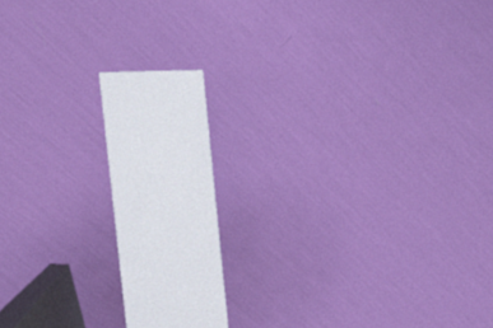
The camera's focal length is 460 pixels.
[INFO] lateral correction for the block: Left.
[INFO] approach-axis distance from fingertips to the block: 0.053 meters.
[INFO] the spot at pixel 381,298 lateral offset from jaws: Right 0.031 meters.
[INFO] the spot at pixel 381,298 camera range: 0.192 meters.
